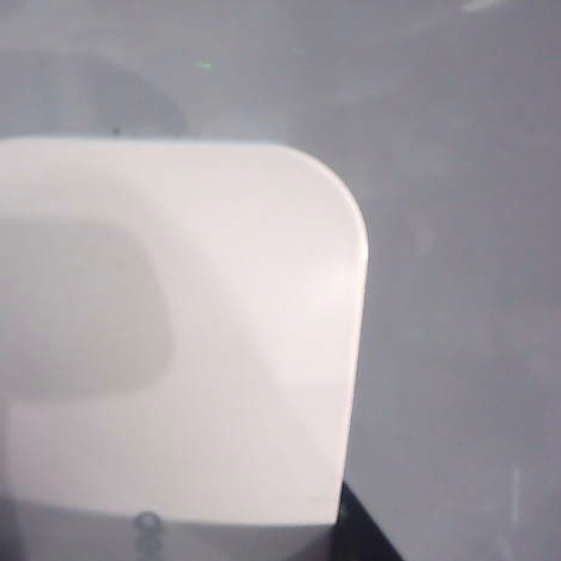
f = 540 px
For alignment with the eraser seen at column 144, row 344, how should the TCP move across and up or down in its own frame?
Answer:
left 0.0 cm, up 3.3 cm
